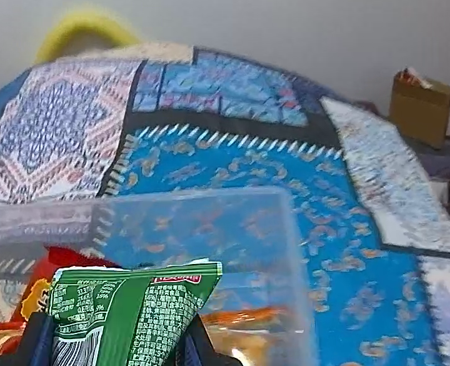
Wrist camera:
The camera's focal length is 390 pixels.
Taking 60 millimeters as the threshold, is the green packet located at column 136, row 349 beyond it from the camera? yes
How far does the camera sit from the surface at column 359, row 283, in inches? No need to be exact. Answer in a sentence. From the lens, the surface at column 359, row 283 is about 10 inches away.
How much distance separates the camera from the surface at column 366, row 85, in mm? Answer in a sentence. The surface at column 366, row 85 lies at roughly 1340 millimeters from the camera.
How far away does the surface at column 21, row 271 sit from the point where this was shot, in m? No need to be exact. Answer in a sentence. The range from the camera to the surface at column 21, row 271 is 0.26 meters.
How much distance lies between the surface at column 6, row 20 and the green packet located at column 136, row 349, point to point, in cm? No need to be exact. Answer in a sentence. The real-world distance between the surface at column 6, row 20 and the green packet located at column 136, row 349 is approximately 134 centimeters.
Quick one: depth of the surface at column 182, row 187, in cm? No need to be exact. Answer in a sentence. Measured from the camera, the surface at column 182, row 187 is 33 centimeters away.
